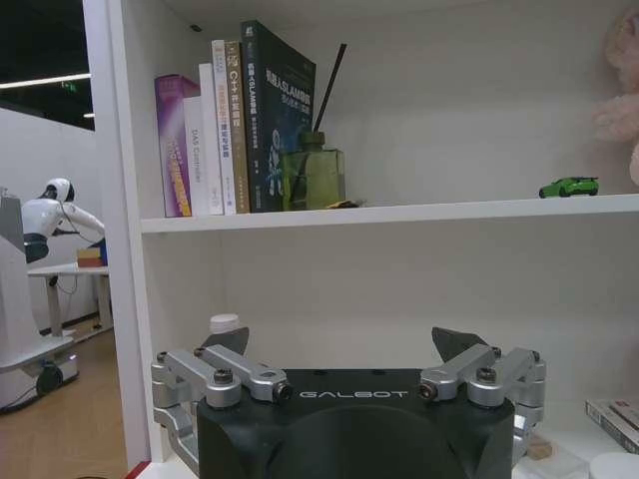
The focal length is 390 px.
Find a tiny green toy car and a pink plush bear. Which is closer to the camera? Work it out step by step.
Tiny green toy car: pixel (573, 185), depth ≈ 46.0 cm
Pink plush bear: pixel (617, 115), depth ≈ 52.3 cm
Comparison: 46.0 < 52.3
Answer: tiny green toy car
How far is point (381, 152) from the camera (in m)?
0.688
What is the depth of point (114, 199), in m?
0.801
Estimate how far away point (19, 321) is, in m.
2.369
